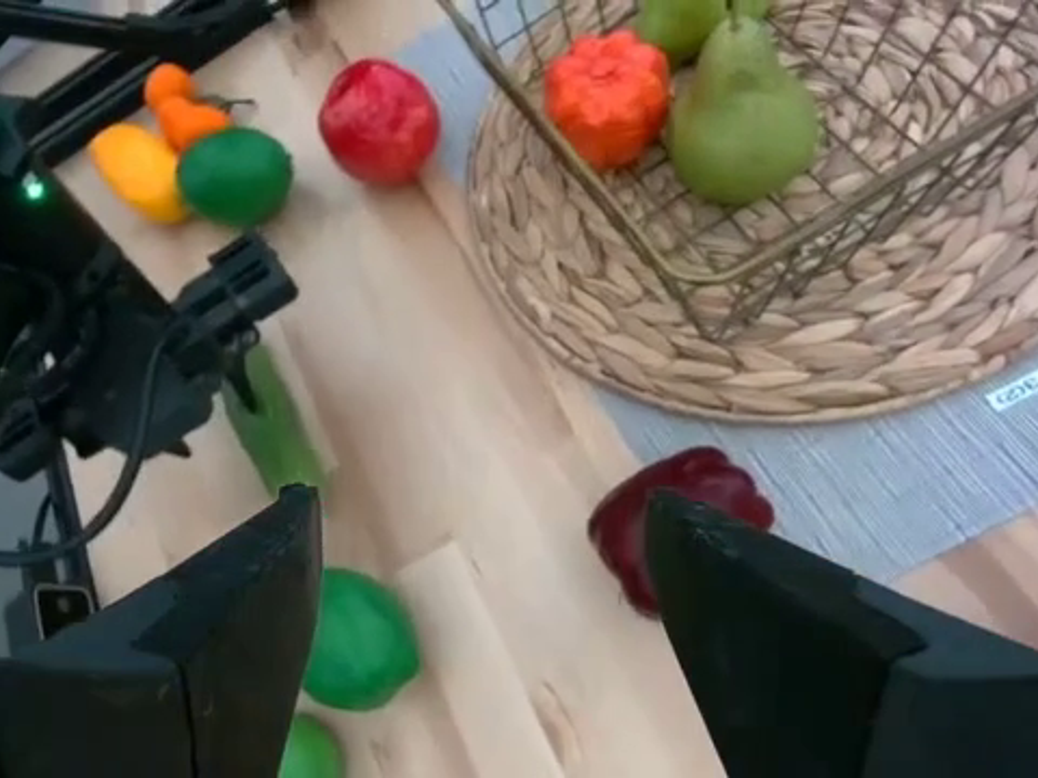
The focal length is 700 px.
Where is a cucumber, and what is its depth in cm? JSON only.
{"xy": [271, 431], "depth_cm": 44.2}
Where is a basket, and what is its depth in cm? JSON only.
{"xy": [935, 35], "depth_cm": 40.9}
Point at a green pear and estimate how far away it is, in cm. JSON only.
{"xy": [675, 33], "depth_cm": 42.7}
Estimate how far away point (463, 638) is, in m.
0.39
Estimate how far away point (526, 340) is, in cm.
44.1
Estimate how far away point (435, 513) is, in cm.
42.2
